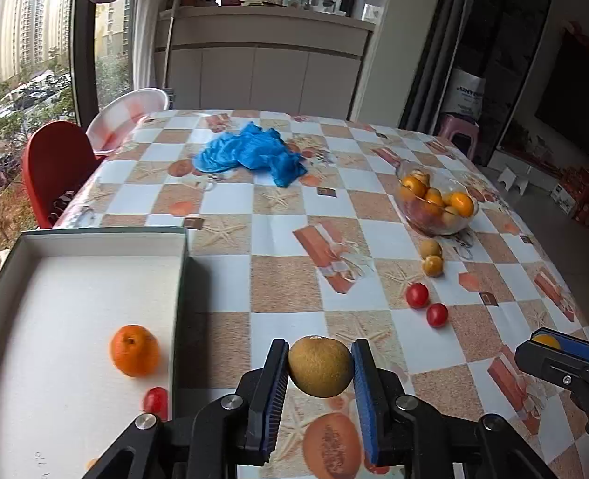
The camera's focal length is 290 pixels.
> Tell me the depth offset from the surface at (282, 472) to the surface at (387, 54).
3.6 feet
> From where this photo was taken, how far away is the surface at (333, 92)?
4.9 feet
> How much distance lies between the surface at (333, 92) and the surface at (262, 45), point to point?
1.6 feet
> What's the range from the camera to the surface at (262, 45)?
4.2 feet
